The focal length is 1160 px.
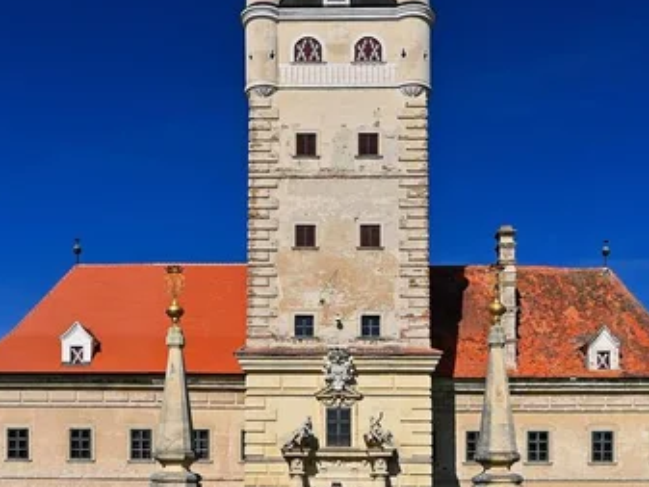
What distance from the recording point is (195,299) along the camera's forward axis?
4069cm

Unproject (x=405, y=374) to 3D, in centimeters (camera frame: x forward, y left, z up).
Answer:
(3515, -246, -398)

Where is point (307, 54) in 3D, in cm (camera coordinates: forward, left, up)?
(3643, 54, 594)

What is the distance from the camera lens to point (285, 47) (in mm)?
36531

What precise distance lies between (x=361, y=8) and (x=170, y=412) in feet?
50.0

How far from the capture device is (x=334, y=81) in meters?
36.3

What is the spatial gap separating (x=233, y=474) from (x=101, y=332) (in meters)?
6.72

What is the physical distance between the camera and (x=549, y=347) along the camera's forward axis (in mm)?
38080

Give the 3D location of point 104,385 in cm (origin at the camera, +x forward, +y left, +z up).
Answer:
(3763, 712, -462)

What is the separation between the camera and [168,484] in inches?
1048

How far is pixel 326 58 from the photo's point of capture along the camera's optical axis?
36.4 metres

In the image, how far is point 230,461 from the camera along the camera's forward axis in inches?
1465

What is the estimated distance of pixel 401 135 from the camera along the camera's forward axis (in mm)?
36038

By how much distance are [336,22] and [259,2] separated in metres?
2.50

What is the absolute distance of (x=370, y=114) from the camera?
1423 inches

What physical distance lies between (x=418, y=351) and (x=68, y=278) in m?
14.0

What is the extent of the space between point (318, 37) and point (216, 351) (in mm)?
10811

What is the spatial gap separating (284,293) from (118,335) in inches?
266
